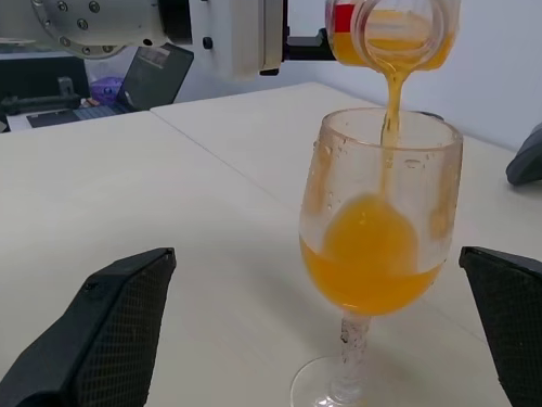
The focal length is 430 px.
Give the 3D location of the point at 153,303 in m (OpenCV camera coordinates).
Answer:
(-0.025, 0.021, 0.088)

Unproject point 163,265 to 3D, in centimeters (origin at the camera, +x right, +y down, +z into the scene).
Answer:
(-2.4, 1.4, 9.4)

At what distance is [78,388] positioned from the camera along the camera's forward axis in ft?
0.188

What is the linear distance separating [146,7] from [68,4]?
42 millimetres

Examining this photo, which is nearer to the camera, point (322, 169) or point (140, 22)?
point (322, 169)

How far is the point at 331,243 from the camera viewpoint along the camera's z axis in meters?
0.180

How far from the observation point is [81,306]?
68 mm

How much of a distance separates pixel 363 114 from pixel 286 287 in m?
0.200

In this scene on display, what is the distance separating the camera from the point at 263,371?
0.895 feet

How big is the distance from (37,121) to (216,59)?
0.967 metres

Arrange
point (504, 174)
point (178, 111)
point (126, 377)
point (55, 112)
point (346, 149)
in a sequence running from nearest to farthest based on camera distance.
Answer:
point (126, 377), point (346, 149), point (504, 174), point (178, 111), point (55, 112)

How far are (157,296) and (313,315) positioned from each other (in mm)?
245

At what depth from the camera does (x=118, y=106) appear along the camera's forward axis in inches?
45.05

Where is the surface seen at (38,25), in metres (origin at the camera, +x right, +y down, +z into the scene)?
(-0.128, -0.098, 0.235)

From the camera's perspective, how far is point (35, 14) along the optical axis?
9.14 inches

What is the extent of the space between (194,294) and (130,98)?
95.5 cm

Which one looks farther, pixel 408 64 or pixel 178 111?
pixel 178 111

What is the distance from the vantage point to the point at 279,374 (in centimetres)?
27.1

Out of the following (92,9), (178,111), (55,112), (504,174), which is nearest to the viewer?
(92,9)

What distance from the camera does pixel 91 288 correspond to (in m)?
0.075

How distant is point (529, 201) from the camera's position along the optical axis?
0.510 m

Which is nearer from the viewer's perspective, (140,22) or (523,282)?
(523,282)

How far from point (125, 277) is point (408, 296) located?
144 mm
